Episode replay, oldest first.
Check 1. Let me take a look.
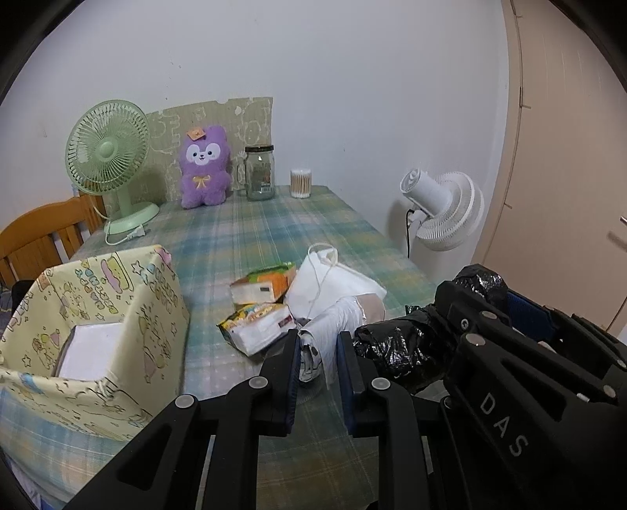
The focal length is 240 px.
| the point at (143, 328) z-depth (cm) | 13.1 |
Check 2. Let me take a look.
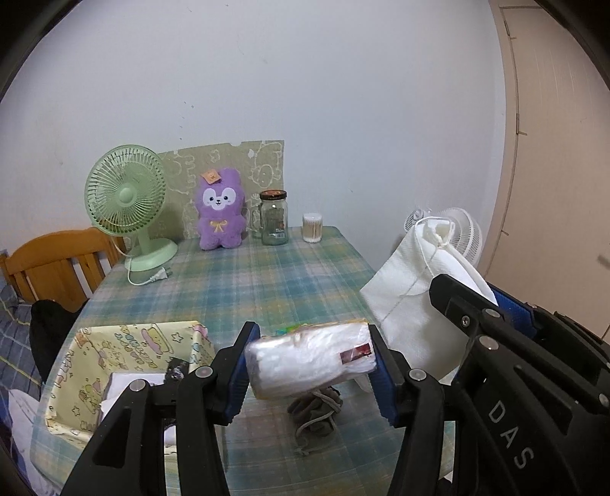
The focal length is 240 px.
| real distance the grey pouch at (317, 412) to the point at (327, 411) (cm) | 1.3 |
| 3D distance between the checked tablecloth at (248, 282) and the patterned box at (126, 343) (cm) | 28.6 |
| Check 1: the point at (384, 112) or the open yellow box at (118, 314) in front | open yellow box at (118, 314) |
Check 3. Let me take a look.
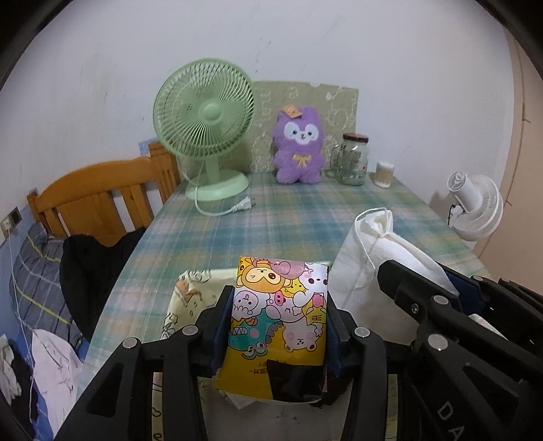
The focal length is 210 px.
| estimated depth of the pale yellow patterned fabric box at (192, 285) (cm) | 16.1 |
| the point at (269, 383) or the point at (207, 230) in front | point at (269, 383) |
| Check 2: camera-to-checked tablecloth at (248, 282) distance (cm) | 47.7 |
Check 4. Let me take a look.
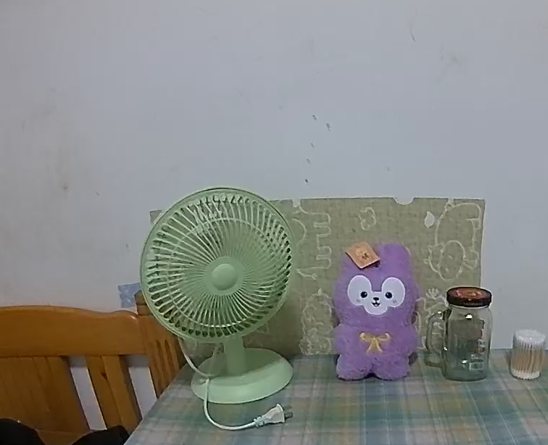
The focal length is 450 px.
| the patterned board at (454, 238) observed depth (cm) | 71.7 |
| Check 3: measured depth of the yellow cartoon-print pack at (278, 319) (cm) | 9.0 |
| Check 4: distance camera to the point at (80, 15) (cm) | 79.9 |
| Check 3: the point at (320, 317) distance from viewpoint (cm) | 9.3 |
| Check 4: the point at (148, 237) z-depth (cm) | 56.6 |
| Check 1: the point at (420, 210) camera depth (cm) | 69.9 |
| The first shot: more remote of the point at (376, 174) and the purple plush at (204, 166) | point at (376, 174) |
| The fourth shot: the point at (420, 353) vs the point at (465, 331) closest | point at (465, 331) |
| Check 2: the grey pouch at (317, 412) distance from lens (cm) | 21.5 |
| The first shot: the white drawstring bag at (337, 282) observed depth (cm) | 22.7 |
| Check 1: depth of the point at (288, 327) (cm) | 19.8 |
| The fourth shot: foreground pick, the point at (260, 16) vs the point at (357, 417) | point at (357, 417) |
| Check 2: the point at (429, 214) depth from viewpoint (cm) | 66.6 |
